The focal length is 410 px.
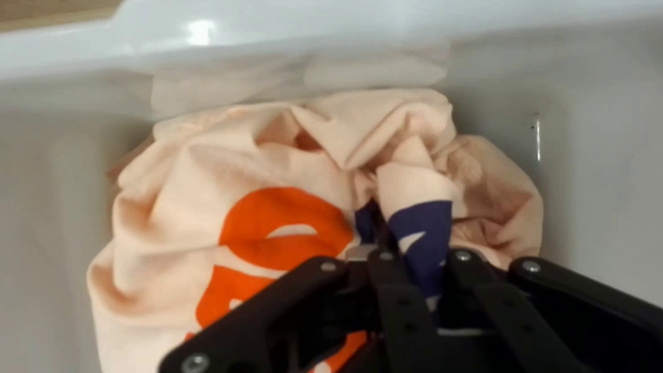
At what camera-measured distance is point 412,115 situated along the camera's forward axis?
0.158 meters

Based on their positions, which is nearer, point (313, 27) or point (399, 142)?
point (313, 27)

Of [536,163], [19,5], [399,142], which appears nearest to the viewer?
[399,142]

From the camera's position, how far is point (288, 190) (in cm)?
16.0

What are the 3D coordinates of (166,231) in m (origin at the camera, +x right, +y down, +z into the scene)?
(-0.066, 0.018, 0.165)

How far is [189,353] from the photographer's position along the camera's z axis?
0.285 feet

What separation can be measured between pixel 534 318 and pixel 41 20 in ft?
0.869

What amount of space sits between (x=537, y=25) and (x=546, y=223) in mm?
116

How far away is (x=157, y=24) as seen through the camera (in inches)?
4.25

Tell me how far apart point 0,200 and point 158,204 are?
6.2 centimetres

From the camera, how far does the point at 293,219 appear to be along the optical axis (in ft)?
0.517

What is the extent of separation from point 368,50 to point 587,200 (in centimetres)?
11.1

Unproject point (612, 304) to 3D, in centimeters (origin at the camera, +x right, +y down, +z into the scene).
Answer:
(7.0, 3.0, 10.4)

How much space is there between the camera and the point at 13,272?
0.168 meters

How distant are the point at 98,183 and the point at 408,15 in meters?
0.181

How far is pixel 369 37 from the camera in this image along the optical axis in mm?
105

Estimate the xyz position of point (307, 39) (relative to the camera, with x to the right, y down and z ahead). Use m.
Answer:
(-0.006, -0.038, 0.106)

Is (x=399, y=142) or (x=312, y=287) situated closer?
(x=312, y=287)

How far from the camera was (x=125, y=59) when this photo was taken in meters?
0.113

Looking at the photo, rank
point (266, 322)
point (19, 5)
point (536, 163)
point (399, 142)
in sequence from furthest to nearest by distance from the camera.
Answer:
point (19, 5) → point (536, 163) → point (399, 142) → point (266, 322)

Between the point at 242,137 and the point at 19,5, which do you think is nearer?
the point at 242,137

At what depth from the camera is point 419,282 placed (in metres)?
0.121

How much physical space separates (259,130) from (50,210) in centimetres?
10.6
